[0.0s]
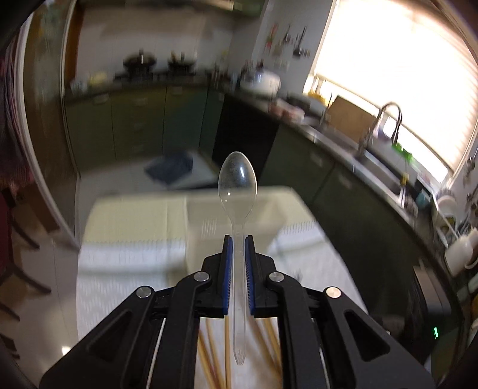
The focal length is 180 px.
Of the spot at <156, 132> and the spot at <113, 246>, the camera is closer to the spot at <113, 246>.
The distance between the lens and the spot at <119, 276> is 27.0cm.
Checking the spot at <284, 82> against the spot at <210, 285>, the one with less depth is the spot at <210, 285>.
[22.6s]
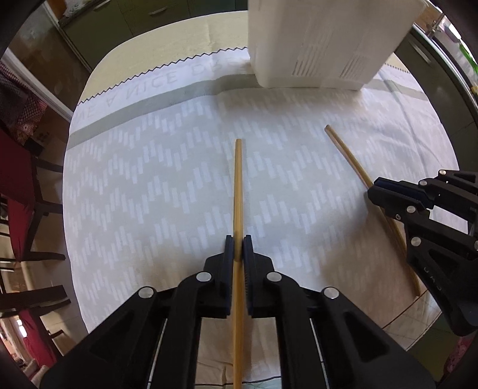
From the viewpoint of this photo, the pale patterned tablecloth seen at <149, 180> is 14.0cm away.
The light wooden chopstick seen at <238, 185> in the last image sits 13.7cm from the camera.
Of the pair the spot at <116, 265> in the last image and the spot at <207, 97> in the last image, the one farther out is the spot at <207, 97> in the last image.
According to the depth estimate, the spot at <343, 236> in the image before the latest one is 83.3cm from the camera.
